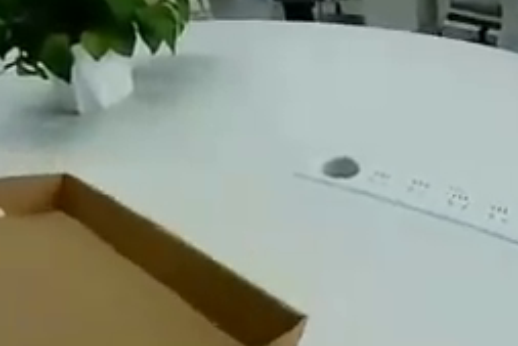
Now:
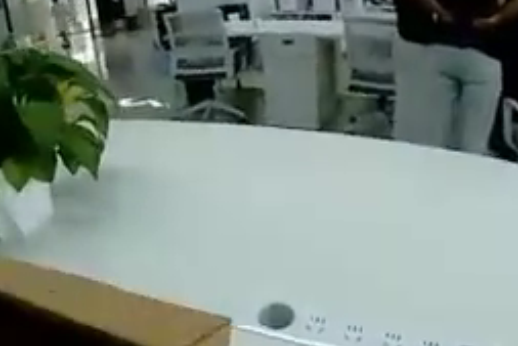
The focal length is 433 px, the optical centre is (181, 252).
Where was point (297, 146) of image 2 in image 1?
[383, 43]
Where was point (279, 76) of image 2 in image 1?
[378, 1]
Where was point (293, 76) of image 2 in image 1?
[393, 2]
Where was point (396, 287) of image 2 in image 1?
[468, 157]
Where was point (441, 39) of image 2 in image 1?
out of view
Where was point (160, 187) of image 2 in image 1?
[241, 69]
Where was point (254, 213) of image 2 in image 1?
[331, 89]
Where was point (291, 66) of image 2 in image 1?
out of view
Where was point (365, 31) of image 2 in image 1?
out of view
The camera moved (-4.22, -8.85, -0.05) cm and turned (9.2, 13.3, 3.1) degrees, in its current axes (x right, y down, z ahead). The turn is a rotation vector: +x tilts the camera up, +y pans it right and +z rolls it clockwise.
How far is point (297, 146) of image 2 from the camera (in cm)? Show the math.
Match in image 1: (383, 43)
Lens distortion: too large to triangulate
Depth ≈ 82.5 cm
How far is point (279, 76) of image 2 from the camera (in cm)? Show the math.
Match in image 1: (378, 1)
Lens distortion: too large to triangulate
Depth ≈ 279.9 cm
